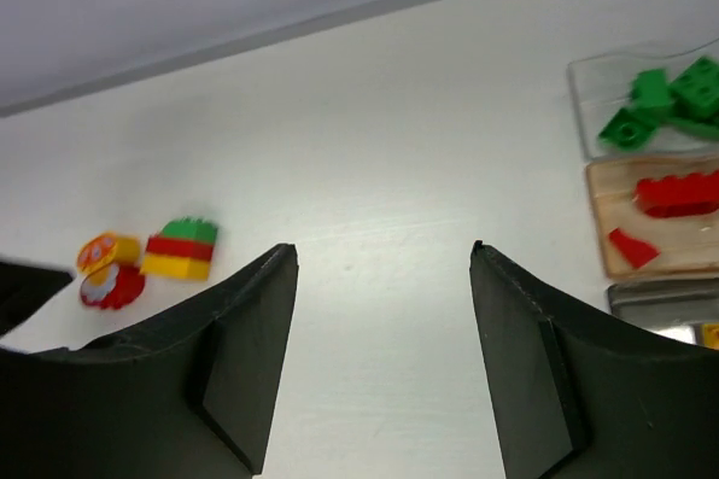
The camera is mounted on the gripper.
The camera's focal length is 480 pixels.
### For someone facing the camera, would it be right to tell them the lego @ (x=697, y=194) is on their left compared to the yellow brick @ (x=170, y=267)?
yes

### Which way, left or right, should the robot turn its wrist to bring the yellow brick @ (x=170, y=267) to the middle of the picture?
left

### To keep the lego @ (x=697, y=194) in view, which half of the photo should you cover, the left or right?
left

### Does the yellow brick @ (x=170, y=267) fail to be nearer the camera than the lego @ (x=697, y=194)?
yes

### Suppose a sound pulse were emitted from the camera. Which would it hit sooner, the yellow brick @ (x=170, y=267) or the lego @ (x=697, y=194)?
the lego

